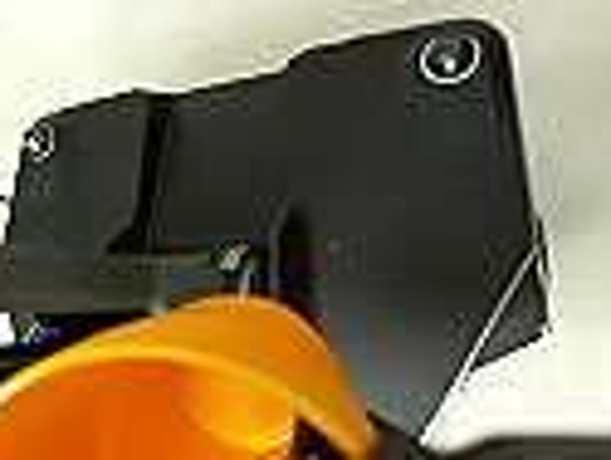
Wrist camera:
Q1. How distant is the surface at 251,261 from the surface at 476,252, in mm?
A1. 199

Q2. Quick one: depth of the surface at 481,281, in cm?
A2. 39.8

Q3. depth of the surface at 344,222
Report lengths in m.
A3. 0.440

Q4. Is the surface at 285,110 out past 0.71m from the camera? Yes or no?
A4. no

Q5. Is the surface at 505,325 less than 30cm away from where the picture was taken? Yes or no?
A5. no

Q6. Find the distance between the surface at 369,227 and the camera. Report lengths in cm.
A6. 43.4

